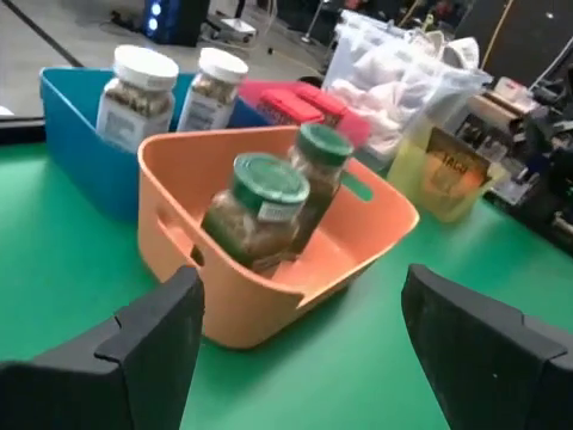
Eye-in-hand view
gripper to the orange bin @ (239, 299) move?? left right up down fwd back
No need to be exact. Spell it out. twenty-four millimetres left, fifty-one millimetres down, seventy-six millimetres forward
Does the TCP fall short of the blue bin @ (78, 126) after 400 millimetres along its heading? nope
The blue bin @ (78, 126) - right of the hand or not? nope
